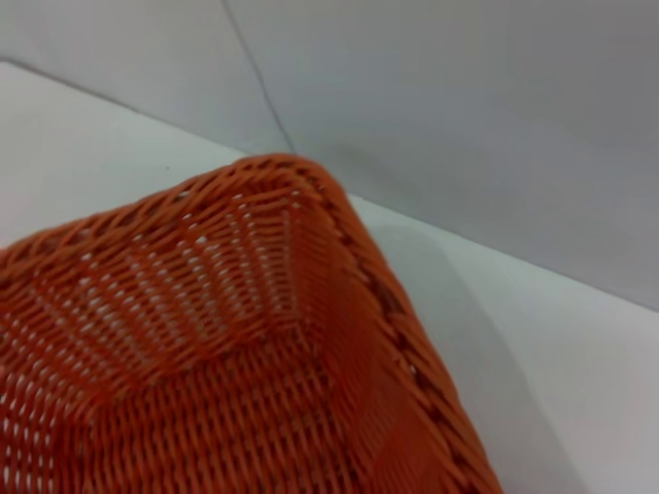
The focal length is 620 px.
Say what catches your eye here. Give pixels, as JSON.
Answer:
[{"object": "basket", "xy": [207, 391]}]

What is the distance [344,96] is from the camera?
0.984 feet

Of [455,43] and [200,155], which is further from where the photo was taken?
[200,155]

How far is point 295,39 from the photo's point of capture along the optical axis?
28.8 cm

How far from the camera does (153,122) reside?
472 mm

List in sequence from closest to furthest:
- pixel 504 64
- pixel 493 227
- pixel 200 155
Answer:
pixel 504 64
pixel 493 227
pixel 200 155

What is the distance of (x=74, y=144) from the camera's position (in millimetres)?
474

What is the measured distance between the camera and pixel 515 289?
0.318 meters

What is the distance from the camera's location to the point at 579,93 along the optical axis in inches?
8.50

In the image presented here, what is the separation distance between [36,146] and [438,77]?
1.171 feet

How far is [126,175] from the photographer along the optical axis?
1.440 ft

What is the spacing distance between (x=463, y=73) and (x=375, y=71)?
0.045m

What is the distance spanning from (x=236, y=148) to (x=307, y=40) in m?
0.158

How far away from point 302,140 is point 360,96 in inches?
3.03

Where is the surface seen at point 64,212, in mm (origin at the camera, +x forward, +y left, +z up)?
(429, 186, 25)

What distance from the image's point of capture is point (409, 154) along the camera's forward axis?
0.307 meters

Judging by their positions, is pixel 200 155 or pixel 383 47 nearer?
pixel 383 47

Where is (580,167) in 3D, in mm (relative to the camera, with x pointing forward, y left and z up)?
(245, -95, 32)
